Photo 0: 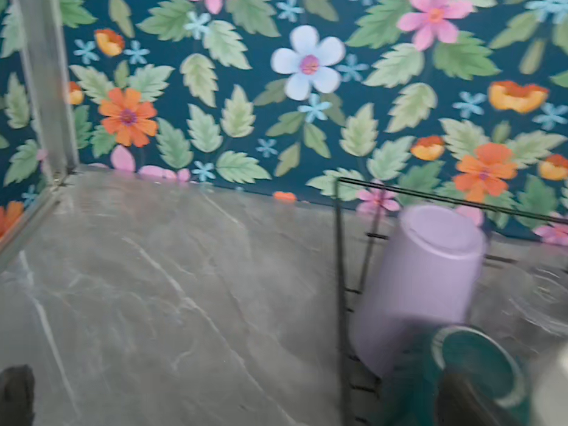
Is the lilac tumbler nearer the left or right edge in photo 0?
right

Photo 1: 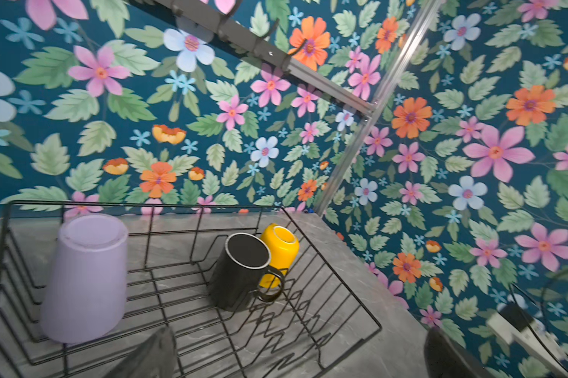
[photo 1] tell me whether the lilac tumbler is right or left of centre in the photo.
left

